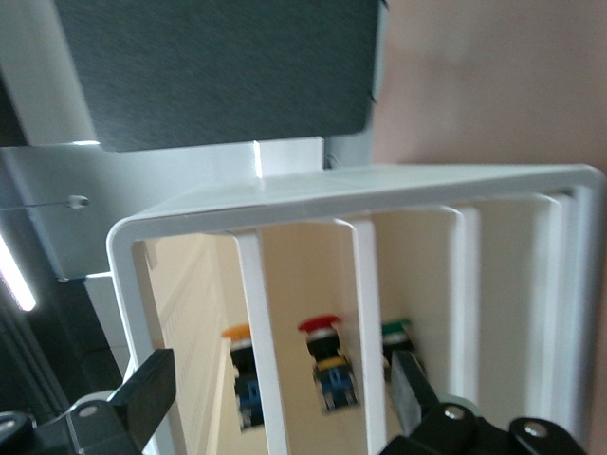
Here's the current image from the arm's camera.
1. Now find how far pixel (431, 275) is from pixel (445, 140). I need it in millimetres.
200 mm
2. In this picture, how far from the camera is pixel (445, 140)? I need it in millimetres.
413 mm
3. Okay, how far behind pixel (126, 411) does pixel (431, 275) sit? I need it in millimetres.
166 mm
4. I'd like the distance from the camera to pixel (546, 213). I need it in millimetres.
240 mm
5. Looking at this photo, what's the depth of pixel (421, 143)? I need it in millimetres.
471 mm
